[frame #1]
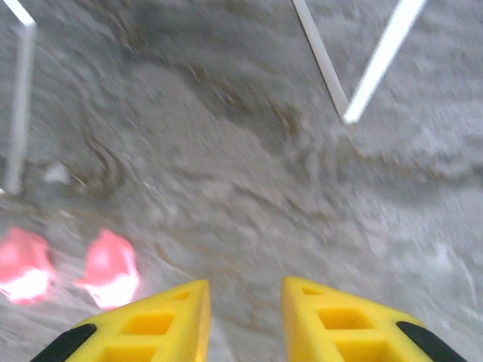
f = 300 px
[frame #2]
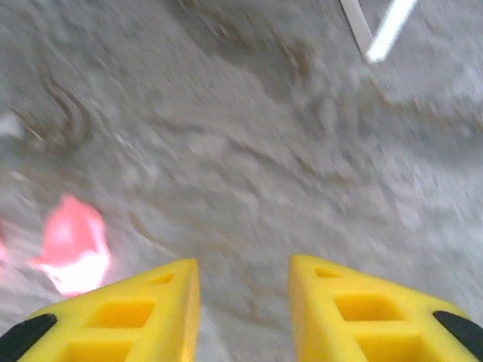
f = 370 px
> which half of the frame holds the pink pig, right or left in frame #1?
Left
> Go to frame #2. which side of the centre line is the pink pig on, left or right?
Left
